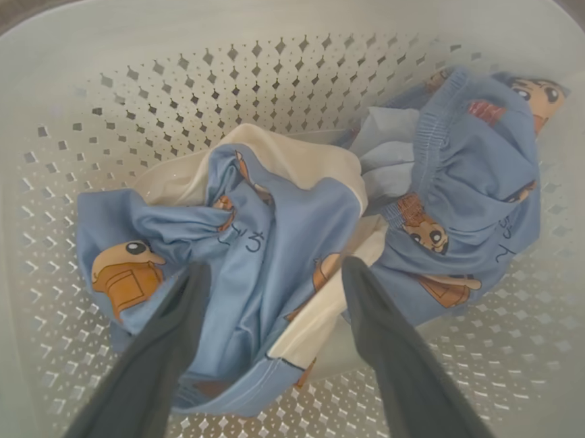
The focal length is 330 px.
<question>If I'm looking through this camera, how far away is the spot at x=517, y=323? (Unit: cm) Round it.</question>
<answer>20 cm.</answer>
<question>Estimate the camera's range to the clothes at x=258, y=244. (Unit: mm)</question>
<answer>156 mm.</answer>
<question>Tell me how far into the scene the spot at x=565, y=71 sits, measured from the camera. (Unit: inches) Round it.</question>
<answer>6 in.</answer>
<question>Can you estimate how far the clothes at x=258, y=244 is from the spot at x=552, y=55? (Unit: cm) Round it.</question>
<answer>16 cm.</answer>
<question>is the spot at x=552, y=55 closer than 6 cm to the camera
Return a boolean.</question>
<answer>False</answer>
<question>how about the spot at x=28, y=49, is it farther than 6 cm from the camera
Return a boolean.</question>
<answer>True</answer>
